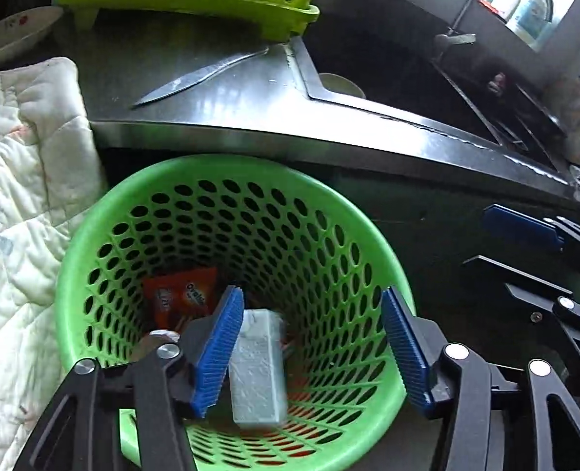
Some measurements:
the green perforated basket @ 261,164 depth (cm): 27
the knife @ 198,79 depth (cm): 26
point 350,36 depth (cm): 60
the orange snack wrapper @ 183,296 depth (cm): 31
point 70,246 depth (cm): 17
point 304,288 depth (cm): 35
